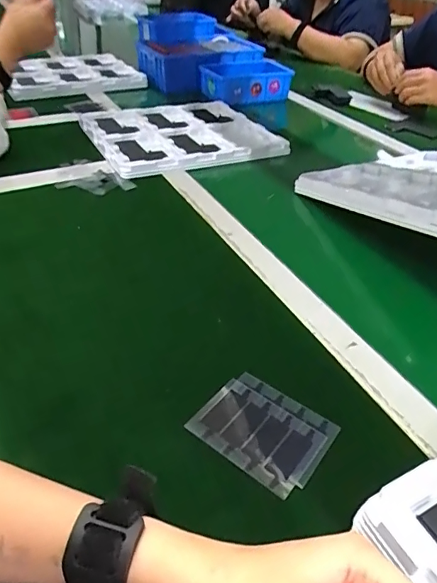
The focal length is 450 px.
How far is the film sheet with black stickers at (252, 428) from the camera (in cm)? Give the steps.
Edges: (215, 394), (316, 468)
Real size ≈ 10.0 cm
Apparent size = √((316 - 215)² + (468 - 394)²) = 125 px
Distance from the camera = focal length · real size / apparent size = 450 · 10.0 / 125 = 36.0 cm
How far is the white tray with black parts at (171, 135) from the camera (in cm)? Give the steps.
Edges: (104, 158), (285, 139)
Real size ≈ 35.3 cm
Apparent size = √((285 - 104)² + (158 - 139)²) = 182 px
Distance from the camera = focal length · real size / apparent size = 450 · 35.3 / 182 = 87.3 cm
